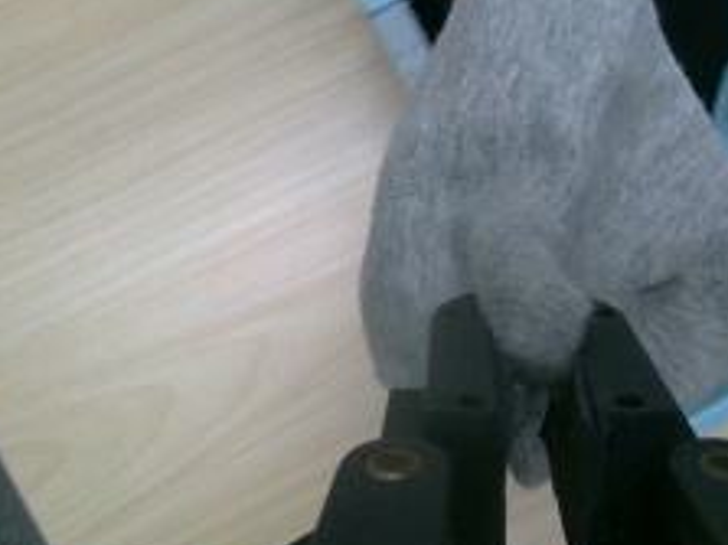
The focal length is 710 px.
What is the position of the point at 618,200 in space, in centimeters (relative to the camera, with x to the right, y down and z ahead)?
(4.1, -1.2, 10.9)

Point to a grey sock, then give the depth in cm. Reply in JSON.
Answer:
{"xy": [563, 190], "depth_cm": 10.6}

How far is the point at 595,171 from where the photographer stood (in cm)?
10.9

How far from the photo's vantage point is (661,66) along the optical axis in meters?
0.112

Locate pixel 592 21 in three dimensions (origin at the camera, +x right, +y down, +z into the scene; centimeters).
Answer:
(3.6, -4.0, 11.0)

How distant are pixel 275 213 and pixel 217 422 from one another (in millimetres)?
85

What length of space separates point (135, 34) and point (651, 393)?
0.260m

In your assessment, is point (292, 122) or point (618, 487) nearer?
point (618, 487)

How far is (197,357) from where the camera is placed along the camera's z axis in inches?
11.20

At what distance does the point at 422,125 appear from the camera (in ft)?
0.358

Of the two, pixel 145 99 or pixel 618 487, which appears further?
pixel 145 99

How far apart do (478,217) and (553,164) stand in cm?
1.4

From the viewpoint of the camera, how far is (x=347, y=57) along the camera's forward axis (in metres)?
0.277

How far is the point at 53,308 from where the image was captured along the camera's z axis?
28.9cm

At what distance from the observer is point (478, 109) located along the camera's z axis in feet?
0.349

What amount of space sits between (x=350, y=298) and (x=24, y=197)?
0.130 meters

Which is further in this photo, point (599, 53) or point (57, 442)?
point (57, 442)

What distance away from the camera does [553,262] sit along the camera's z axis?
0.096 meters
